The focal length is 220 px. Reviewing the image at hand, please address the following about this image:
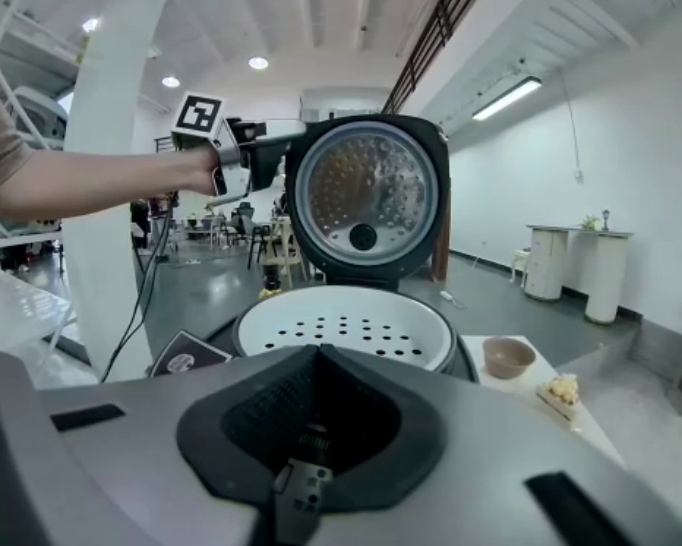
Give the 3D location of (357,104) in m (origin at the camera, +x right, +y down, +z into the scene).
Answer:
(0.633, -5.377, 5.886)

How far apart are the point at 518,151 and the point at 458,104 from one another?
1144mm

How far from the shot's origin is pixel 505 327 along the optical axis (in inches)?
60.76

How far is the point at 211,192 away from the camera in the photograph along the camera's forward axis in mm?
263

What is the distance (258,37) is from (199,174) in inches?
306.79

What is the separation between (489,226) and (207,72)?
9.09 m

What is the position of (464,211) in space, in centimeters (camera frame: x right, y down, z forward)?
(243.6, -113.3, 393.7)

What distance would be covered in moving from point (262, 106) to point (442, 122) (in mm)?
5572

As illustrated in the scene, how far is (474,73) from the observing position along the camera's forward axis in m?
1.59

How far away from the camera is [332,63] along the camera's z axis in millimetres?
5080

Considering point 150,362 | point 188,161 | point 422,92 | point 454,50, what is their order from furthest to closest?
1. point 422,92
2. point 454,50
3. point 150,362
4. point 188,161

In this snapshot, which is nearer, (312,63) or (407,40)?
(407,40)

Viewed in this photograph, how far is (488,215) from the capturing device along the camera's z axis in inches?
129.79

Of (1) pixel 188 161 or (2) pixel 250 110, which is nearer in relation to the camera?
(1) pixel 188 161

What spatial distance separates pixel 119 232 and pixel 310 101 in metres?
7.36

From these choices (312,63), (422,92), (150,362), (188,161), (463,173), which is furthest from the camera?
(312,63)

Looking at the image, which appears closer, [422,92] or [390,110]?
[422,92]

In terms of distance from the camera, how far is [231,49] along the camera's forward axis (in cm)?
416.8

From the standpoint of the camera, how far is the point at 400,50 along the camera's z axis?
4.63 metres

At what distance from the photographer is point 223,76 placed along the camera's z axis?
4.87m

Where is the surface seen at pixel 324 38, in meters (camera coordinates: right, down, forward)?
(-0.371, -6.921, 4.403)

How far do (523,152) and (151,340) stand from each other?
4.51 m

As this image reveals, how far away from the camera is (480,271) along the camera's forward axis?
121.20 inches
